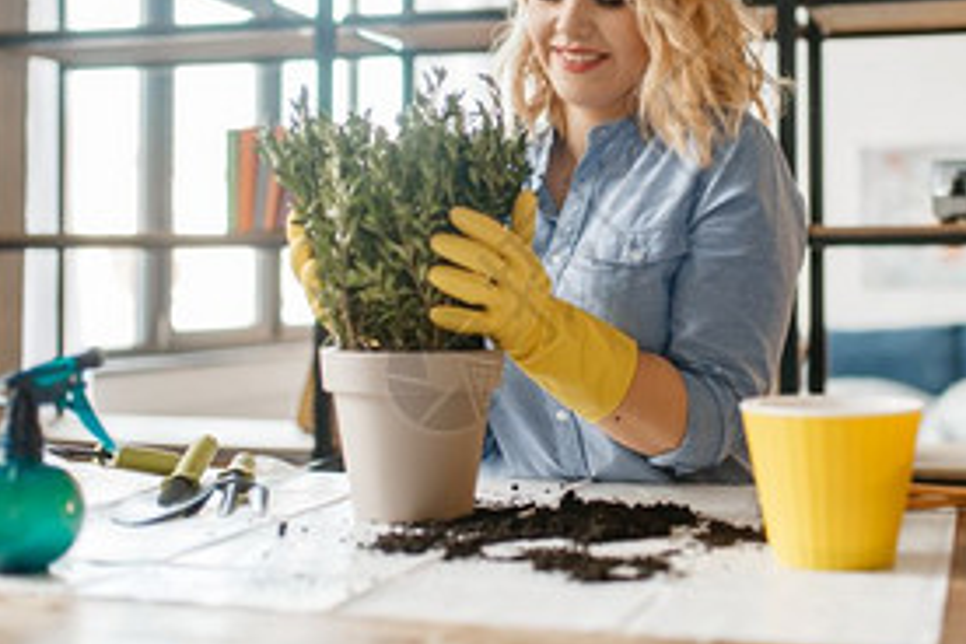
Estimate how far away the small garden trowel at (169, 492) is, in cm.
109.3
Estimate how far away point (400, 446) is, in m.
1.011
